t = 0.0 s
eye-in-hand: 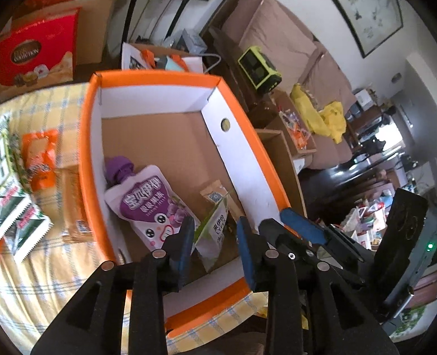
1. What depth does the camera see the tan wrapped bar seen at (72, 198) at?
4.8 in
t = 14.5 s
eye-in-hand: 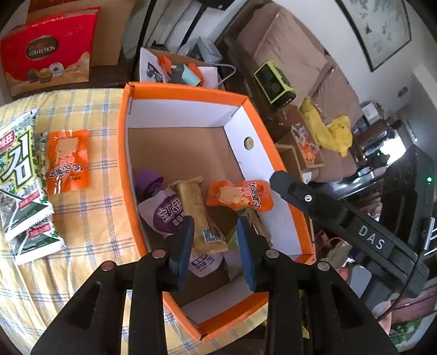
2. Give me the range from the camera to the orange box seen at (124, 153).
4.8 in
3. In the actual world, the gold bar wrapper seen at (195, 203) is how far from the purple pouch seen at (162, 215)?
1.4 in
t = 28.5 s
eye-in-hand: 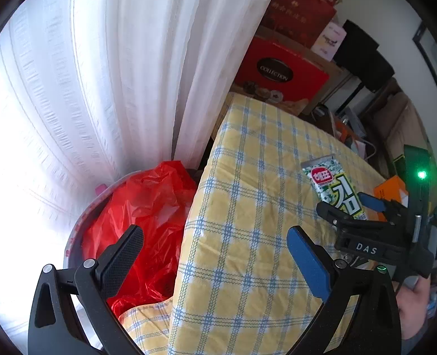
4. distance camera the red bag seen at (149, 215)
9.6 in
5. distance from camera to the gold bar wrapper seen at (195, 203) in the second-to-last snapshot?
6.7 in
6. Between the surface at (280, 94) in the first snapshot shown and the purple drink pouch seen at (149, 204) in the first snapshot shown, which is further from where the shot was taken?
the surface at (280, 94) in the first snapshot shown
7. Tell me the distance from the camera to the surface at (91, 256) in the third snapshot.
7.9 in
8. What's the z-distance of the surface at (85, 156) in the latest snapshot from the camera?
7.7 in
